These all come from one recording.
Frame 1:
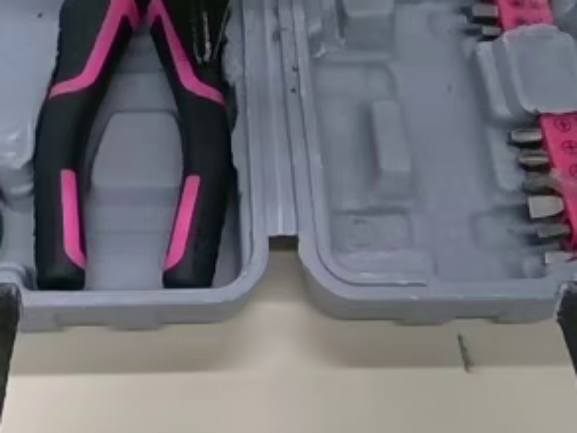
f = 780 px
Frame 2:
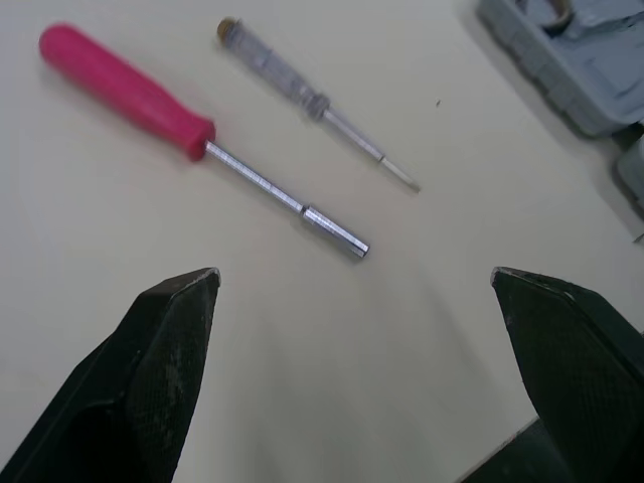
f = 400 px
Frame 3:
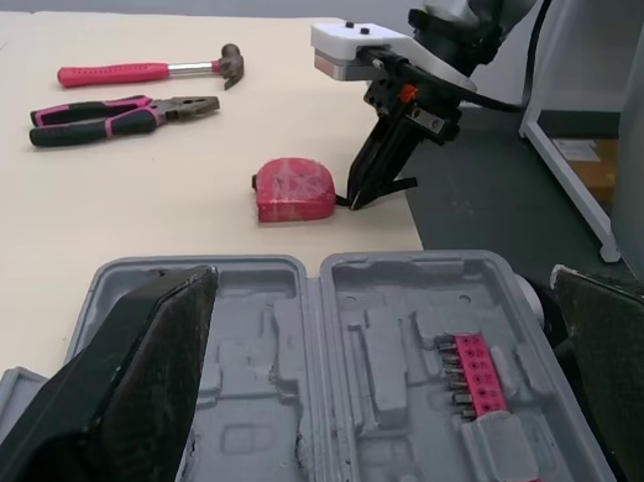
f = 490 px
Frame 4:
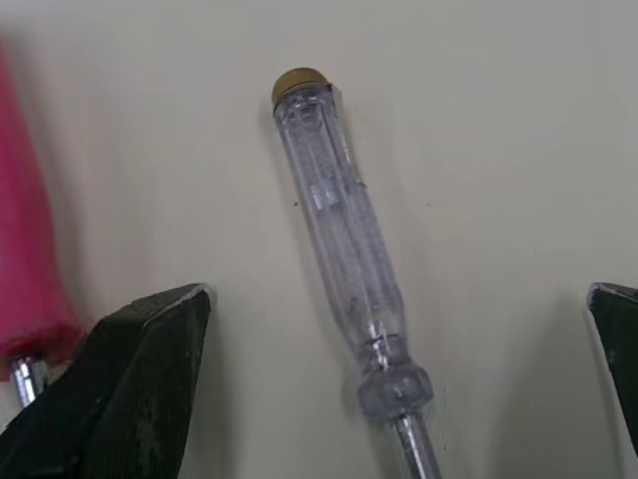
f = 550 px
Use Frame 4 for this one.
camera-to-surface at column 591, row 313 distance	10.2 cm
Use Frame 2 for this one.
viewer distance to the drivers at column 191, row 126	17.5 cm
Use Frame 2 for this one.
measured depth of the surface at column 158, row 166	18.5 cm
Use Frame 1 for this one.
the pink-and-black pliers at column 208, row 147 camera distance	20.8 cm
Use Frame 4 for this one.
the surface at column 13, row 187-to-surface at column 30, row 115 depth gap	2.3 cm
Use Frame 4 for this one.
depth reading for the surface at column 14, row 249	9.3 cm
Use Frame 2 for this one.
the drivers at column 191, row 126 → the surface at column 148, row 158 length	2.9 cm
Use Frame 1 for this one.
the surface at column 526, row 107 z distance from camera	22.4 cm
